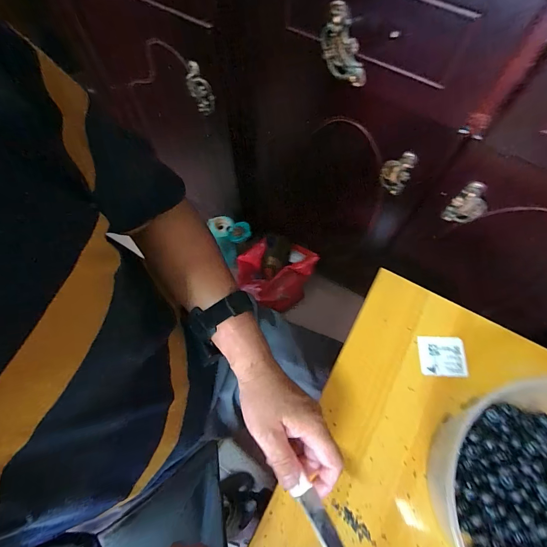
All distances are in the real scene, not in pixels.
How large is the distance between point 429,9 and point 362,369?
39.6cm

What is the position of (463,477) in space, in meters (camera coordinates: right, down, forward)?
(0.213, 0.230, 0.362)

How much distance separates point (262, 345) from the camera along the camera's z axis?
33.9 cm

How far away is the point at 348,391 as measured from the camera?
1.359 ft

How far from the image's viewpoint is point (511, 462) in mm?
354

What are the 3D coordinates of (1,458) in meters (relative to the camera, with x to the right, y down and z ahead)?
(-0.149, 0.101, 0.176)

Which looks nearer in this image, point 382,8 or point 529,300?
point 382,8

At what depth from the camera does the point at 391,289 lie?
0.460 m

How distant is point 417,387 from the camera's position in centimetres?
41.5

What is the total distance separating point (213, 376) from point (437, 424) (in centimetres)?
30.1

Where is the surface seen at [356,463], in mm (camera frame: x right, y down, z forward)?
(99, 226, 382)

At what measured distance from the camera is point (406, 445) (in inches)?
15.35

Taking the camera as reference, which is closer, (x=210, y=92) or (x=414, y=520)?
(x=414, y=520)

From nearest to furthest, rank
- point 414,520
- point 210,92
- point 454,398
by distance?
point 414,520 < point 454,398 < point 210,92

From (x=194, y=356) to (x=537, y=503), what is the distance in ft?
1.420

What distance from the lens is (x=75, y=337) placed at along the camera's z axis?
19.2cm

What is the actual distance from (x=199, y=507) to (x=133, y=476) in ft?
0.643

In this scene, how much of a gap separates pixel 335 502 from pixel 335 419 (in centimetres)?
8.7

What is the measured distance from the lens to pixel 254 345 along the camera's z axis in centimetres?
33.5

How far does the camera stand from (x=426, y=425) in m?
0.400

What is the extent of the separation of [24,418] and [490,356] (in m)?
0.490

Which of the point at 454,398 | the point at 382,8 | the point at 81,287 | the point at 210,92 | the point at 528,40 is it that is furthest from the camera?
the point at 210,92

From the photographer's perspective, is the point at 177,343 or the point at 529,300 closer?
the point at 177,343
